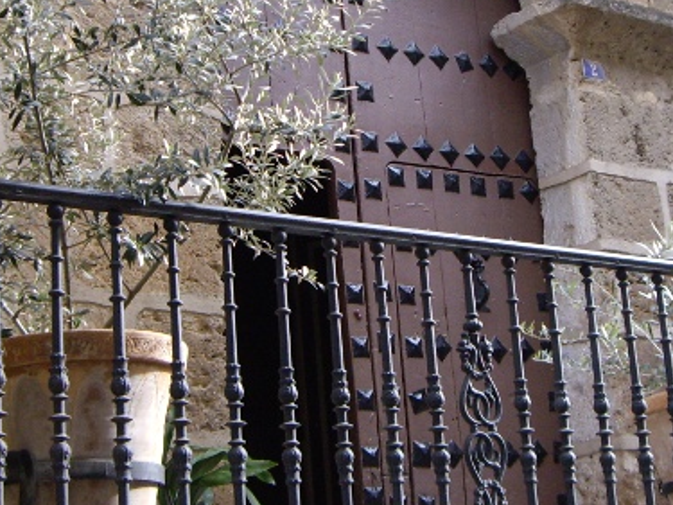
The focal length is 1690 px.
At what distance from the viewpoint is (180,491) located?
10.4 ft

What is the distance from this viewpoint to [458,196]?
576cm

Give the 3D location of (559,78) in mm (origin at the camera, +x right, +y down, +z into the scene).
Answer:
(796, -622, 5986)

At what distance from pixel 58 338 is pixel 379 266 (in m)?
0.84

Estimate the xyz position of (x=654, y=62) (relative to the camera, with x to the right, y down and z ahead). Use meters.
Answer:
(1.17, -0.70, 6.16)

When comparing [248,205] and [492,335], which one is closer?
[248,205]

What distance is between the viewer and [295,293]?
5.67 metres

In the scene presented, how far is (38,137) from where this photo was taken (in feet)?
12.4

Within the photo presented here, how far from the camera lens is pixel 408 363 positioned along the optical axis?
5.31 metres

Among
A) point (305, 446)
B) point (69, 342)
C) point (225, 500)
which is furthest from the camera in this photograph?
point (305, 446)

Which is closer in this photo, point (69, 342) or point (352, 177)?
point (69, 342)

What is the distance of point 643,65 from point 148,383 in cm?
327

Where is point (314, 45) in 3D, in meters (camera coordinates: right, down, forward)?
(-0.05, -0.47, 3.83)

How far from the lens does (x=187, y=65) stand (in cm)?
365

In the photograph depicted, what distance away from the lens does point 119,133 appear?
14.5 ft

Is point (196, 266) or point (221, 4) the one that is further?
point (196, 266)

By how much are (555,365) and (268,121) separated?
863 mm

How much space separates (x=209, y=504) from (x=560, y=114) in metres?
2.42

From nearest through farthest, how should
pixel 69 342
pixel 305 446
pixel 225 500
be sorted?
1. pixel 69 342
2. pixel 225 500
3. pixel 305 446

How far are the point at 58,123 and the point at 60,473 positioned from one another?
0.94m

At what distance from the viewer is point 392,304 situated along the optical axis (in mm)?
5443

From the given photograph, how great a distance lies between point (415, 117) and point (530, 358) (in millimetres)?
896

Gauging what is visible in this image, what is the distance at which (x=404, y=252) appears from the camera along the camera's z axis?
217 inches
